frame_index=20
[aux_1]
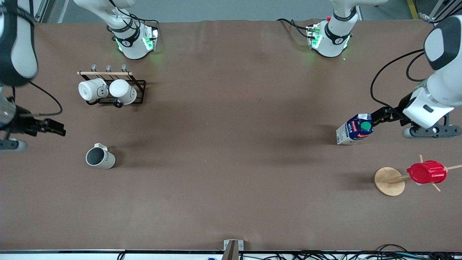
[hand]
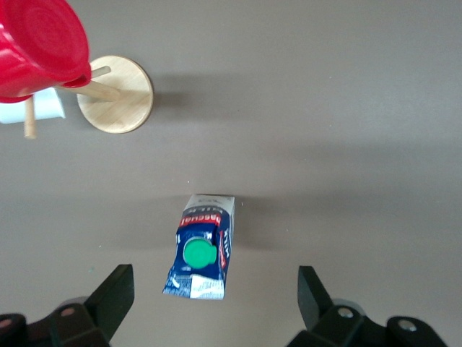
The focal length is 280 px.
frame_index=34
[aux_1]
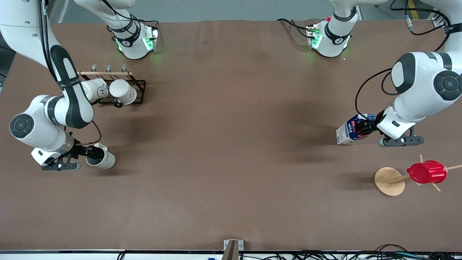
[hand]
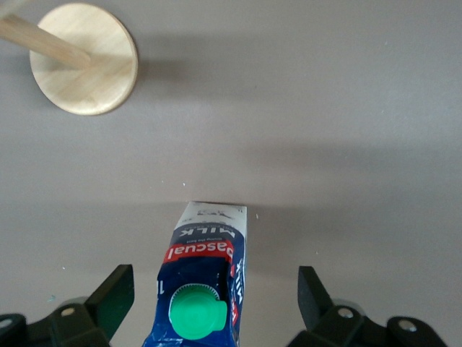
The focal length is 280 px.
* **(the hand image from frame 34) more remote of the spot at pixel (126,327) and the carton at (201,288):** spot at pixel (126,327)
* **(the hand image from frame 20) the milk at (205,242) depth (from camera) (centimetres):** 30.7
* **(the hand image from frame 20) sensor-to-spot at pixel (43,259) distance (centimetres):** 52.1
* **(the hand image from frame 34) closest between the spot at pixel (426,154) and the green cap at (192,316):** green cap at (192,316)
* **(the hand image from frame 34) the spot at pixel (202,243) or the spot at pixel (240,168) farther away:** spot at pixel (240,168)
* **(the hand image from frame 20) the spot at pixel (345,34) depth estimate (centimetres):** 44.8
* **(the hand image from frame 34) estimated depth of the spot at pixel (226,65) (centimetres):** 33.4
